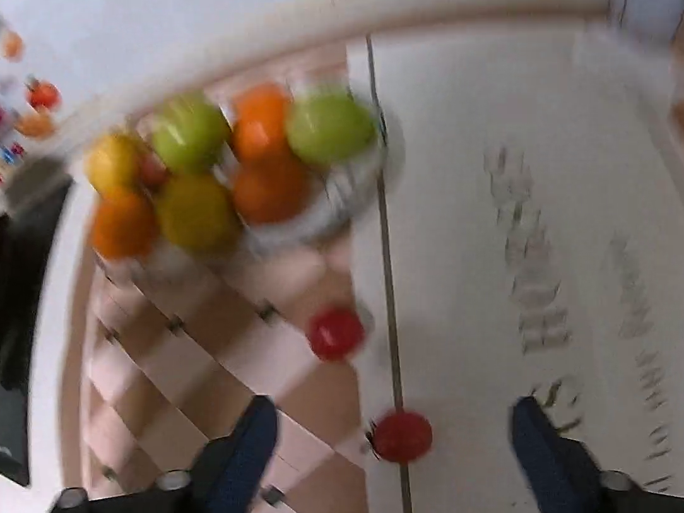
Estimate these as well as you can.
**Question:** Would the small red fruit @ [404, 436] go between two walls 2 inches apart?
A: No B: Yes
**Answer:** B

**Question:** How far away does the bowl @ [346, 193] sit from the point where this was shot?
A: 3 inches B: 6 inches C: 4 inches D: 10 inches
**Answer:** D

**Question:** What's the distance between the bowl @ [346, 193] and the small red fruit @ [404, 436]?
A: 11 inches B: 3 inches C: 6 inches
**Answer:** C

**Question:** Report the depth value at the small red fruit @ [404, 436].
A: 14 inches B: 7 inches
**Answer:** B

